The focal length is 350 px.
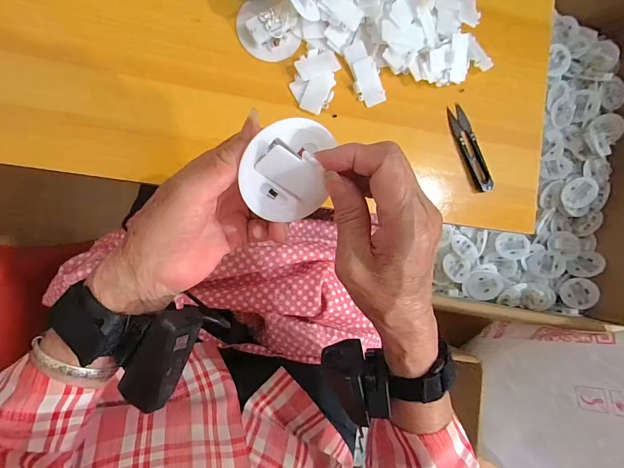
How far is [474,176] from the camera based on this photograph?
412 millimetres

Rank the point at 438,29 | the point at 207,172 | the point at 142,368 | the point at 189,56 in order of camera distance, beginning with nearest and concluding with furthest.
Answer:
the point at 207,172 → the point at 142,368 → the point at 189,56 → the point at 438,29

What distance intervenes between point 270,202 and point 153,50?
0.228m

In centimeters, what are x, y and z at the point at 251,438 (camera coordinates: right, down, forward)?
(-5.5, 18.0, 30.5)

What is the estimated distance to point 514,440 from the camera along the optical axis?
29.10 inches

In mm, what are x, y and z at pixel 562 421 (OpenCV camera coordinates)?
(469, 354, 703)

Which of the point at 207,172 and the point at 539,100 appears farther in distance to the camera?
the point at 539,100

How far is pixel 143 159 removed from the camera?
0.330 meters

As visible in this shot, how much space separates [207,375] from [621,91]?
3.182 feet

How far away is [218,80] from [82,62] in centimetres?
12.6

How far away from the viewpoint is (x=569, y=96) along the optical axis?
79.6cm

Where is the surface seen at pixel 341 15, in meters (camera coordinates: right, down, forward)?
(0.028, -0.222, 0.359)

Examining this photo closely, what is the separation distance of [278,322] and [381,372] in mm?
149

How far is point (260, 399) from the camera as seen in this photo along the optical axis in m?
0.358

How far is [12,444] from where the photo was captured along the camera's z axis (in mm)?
204

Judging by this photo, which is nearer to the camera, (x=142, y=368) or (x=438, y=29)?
(x=142, y=368)

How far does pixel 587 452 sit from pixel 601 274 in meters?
0.346

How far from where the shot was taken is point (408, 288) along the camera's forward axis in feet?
0.682

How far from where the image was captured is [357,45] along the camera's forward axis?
37.3 centimetres

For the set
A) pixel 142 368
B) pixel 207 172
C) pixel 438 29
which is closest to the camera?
pixel 207 172

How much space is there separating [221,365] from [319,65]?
0.327 meters

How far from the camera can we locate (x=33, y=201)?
735 millimetres

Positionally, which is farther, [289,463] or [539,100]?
[539,100]
